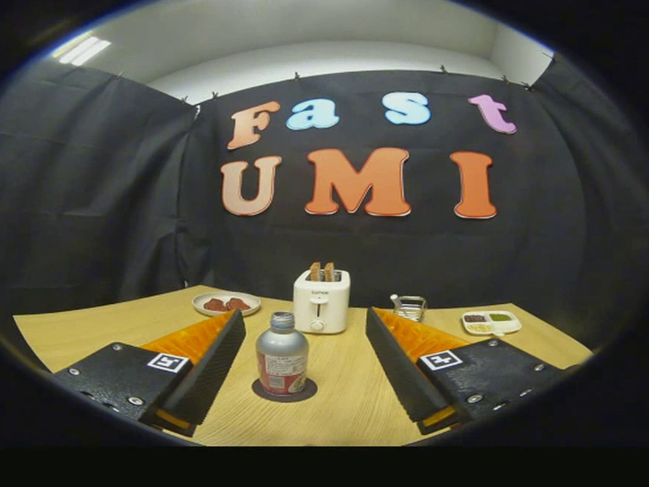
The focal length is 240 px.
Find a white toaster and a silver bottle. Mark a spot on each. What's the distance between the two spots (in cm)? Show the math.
White toaster: pixel (323, 297), depth ~ 50.5 cm
Silver bottle: pixel (282, 342), depth ~ 26.9 cm
Difference across the image ~ 7.3 cm
Depth difference = 50.5 - 26.9 = 23.6 cm
Straight-line distance = sqrt(difference across the image**2 + depth difference**2) = sqrt(7.3**2 + 23.6**2) = 24.7 cm
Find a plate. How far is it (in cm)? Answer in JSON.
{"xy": [223, 295], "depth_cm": 81.4}
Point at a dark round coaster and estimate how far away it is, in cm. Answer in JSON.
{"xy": [309, 391], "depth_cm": 29.9}
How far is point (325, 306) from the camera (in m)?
0.507
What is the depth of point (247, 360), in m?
0.404
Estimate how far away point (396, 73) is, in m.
0.735
